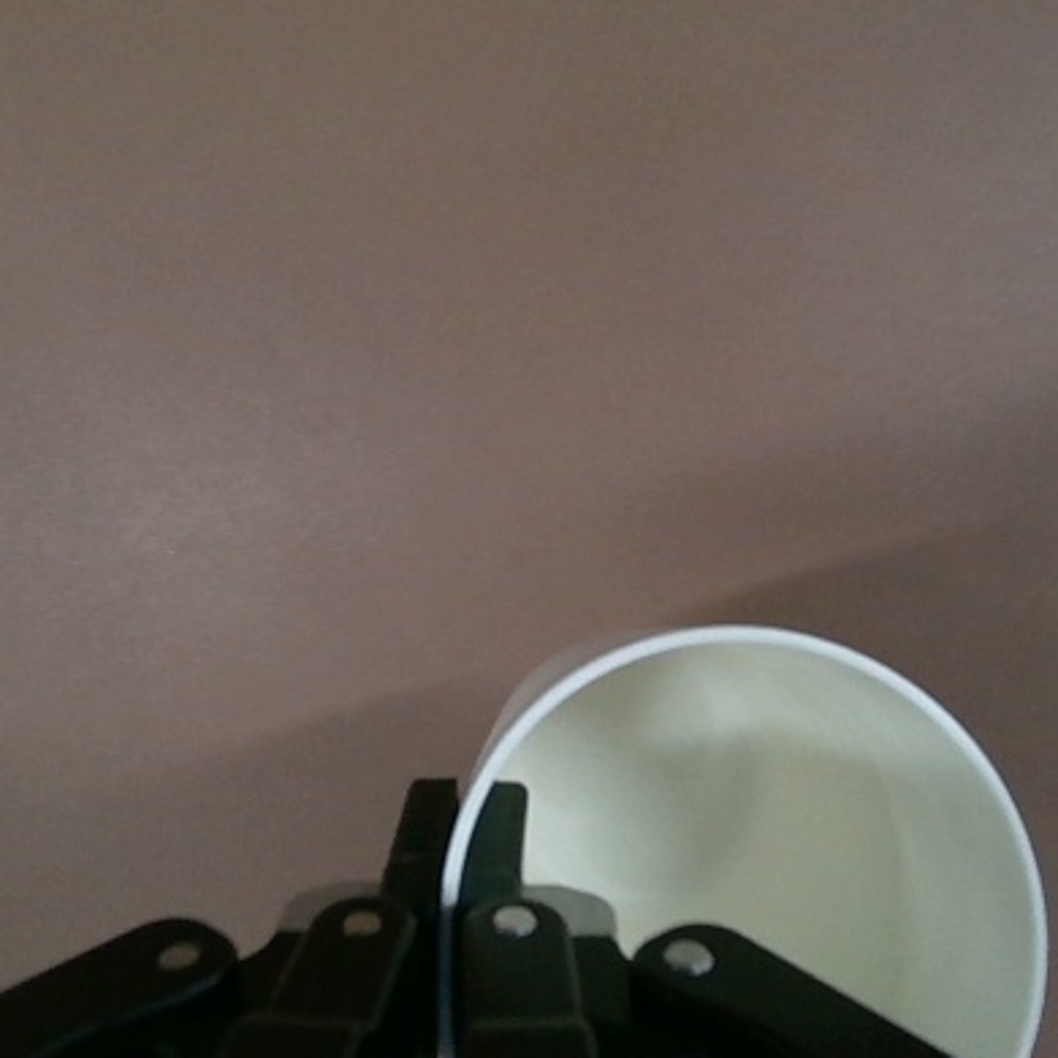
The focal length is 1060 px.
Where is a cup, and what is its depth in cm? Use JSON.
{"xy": [752, 782], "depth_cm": 21.7}
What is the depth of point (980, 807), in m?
0.161
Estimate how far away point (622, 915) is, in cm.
21.6
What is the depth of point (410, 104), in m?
0.291
